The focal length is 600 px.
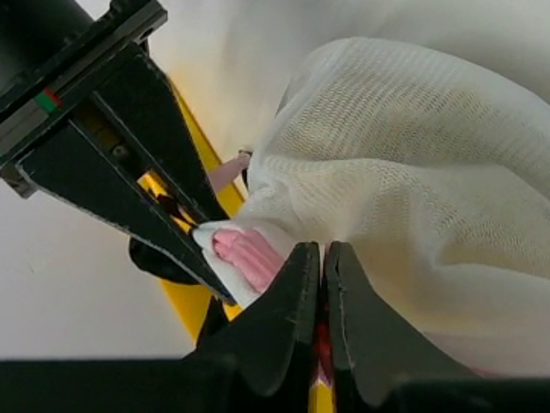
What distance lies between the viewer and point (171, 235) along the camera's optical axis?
0.193m

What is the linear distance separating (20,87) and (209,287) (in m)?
0.086

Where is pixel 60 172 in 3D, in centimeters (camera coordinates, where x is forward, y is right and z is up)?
(18.8, -6.6, 1.0)

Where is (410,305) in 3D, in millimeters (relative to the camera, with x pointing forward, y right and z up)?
(153, 35, -26)

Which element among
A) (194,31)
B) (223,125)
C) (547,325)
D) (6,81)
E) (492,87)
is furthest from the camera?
(223,125)

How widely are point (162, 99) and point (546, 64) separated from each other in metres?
0.125

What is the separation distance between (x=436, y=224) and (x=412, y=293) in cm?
1.9

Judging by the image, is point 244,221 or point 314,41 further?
point 314,41

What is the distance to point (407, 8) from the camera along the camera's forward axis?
22.7 cm

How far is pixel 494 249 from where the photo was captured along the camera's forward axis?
15.9 centimetres

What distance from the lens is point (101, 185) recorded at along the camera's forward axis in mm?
190

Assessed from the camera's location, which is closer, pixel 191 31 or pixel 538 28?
pixel 538 28

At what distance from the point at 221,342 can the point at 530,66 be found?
152mm

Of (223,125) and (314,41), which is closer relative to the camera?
(314,41)

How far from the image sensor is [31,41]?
0.688 ft

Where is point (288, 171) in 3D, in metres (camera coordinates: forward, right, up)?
(0.170, 0.004, 0.010)

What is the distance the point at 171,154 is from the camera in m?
0.194

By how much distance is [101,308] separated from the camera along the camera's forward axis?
672 mm

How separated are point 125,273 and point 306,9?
47.3 cm

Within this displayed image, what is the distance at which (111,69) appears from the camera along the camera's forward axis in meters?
0.191

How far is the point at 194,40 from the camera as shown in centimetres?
43.6

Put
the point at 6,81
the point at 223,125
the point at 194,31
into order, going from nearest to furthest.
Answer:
the point at 6,81
the point at 194,31
the point at 223,125

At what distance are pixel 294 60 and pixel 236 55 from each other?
0.243 ft
